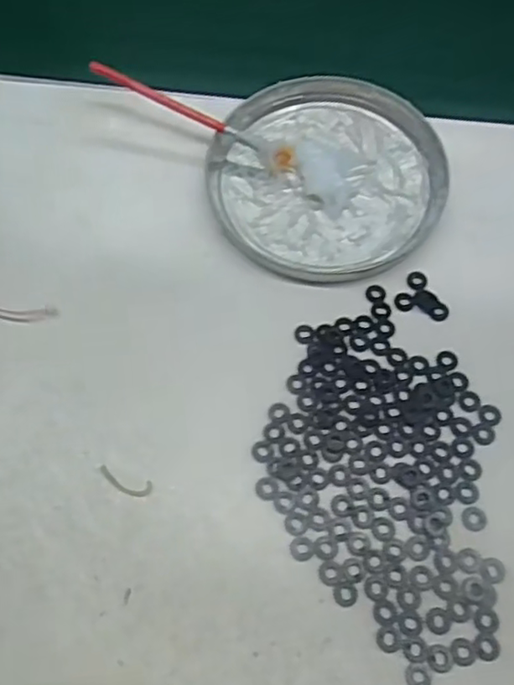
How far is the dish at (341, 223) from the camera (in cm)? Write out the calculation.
Opposite edges: (204, 179), (450, 179)
True span ≈ 13.6 cm
Apparent span = 450 − 204 = 246 px
Focal length ≈ 610 px
Distance from the camera = focal length × true span ÷ apparent span = 610 × 13.6 ÷ 246 = 33.7 cm
